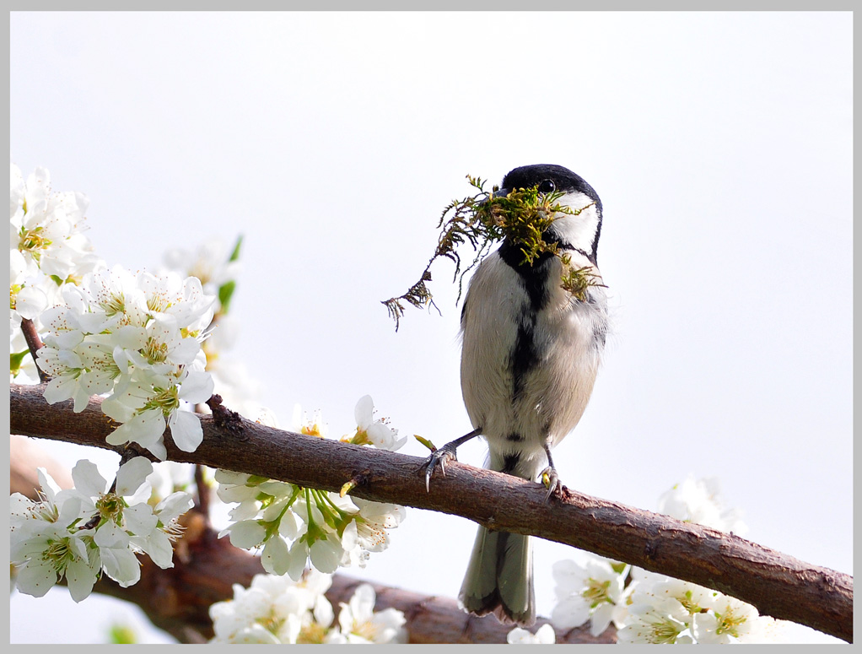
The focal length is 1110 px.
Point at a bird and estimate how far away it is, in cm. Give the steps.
Pixel: (528, 371)
Endpoints: (491, 613), (559, 167)
Apparent size = √((559 − 491)² + (613 − 167)²) = 451 px
Actual size ≈ 12.7 cm
Distance = focal length × actual size / apparent size = 1110 × 12.7 / 451 = 31.3 cm
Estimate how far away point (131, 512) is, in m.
0.22
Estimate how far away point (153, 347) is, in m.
0.22
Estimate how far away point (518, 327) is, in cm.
30.7
